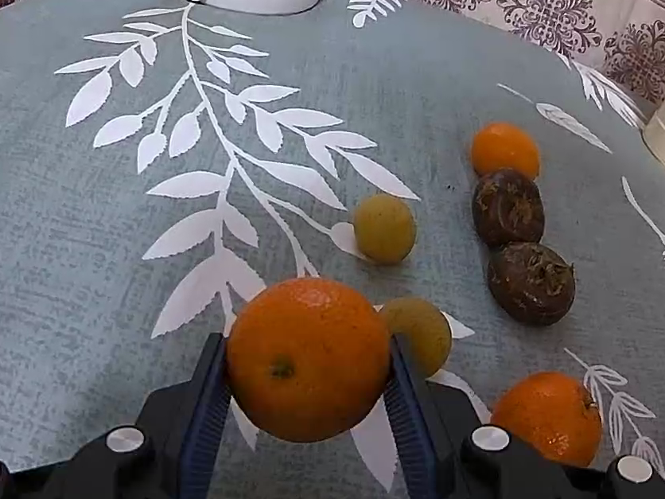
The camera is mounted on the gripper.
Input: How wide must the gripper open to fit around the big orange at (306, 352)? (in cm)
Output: 3.7 centimetres
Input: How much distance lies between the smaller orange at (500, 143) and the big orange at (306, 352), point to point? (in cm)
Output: 20.0 centimetres
